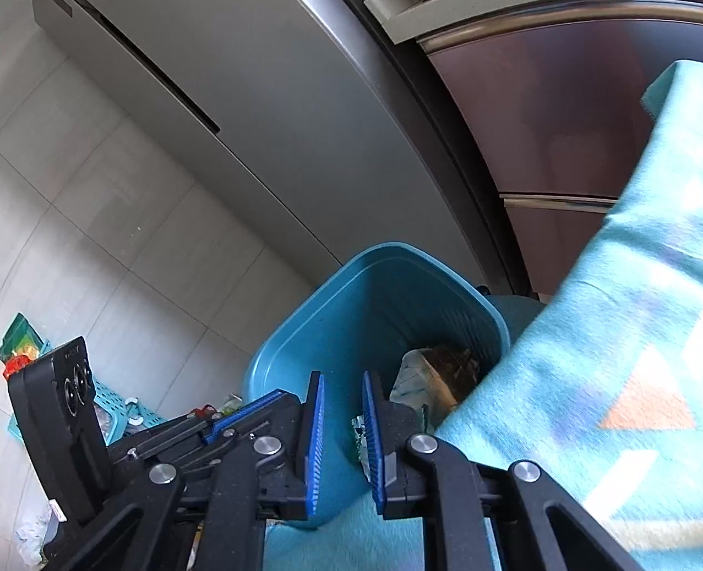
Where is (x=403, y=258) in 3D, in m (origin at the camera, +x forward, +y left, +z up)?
(0.279, -0.043, 0.023)

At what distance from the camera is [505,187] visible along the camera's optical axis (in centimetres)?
56.6

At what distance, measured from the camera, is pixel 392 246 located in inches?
11.06

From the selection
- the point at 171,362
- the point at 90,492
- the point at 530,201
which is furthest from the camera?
the point at 171,362

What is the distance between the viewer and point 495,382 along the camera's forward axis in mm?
117

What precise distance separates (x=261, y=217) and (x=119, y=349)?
2.396 ft

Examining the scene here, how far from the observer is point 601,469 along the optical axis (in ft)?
0.234

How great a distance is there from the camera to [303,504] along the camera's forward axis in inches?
2.50

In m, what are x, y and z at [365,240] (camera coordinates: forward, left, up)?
(0.849, -0.036, 0.113)

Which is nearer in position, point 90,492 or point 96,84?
point 90,492

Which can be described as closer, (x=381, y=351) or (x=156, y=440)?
(x=156, y=440)

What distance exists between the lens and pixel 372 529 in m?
0.104

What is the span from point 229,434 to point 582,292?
0.181 meters

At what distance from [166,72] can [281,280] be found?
0.992 meters

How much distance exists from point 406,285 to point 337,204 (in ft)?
1.659

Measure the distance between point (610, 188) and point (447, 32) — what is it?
1.129 feet

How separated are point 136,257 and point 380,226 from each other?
0.892 meters

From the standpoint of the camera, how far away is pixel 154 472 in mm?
59

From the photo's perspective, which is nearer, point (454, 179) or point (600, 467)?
point (600, 467)

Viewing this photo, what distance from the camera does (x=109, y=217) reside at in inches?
37.58

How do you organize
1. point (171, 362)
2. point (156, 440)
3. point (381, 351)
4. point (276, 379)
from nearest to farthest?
point (156, 440) → point (276, 379) → point (381, 351) → point (171, 362)

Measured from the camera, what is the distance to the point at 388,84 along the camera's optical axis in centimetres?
43.9

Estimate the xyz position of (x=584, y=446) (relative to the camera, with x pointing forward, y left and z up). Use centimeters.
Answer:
(8.0, -7.5, -5.0)
